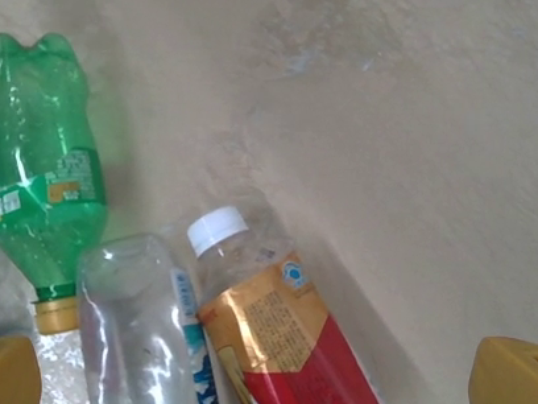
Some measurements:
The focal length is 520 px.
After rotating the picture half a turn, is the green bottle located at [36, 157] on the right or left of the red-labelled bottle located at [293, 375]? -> right
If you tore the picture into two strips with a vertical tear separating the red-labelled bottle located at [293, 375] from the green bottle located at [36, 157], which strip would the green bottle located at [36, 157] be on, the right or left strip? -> left
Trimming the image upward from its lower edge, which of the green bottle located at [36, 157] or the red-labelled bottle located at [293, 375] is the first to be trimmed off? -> the red-labelled bottle
